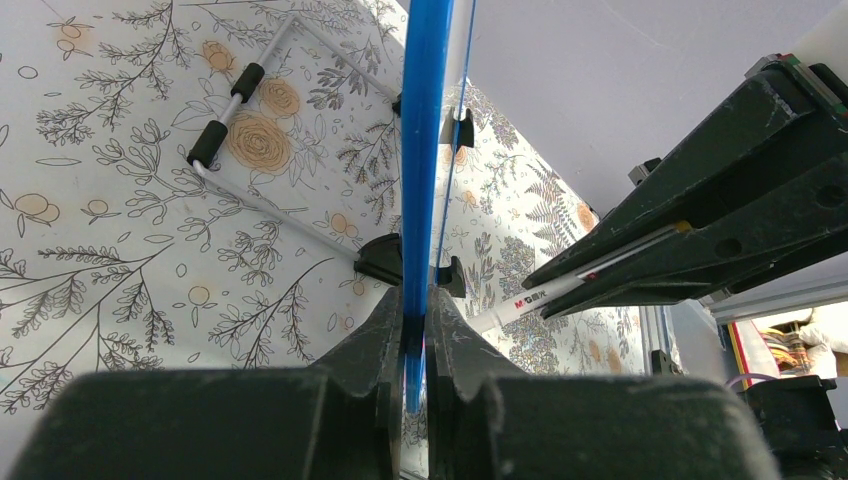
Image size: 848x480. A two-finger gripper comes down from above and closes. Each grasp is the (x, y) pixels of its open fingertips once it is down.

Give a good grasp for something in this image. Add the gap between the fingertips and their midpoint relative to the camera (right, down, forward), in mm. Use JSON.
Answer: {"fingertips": [[152, 111], [256, 178]], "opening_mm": 57, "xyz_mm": [-113, -51, 221]}

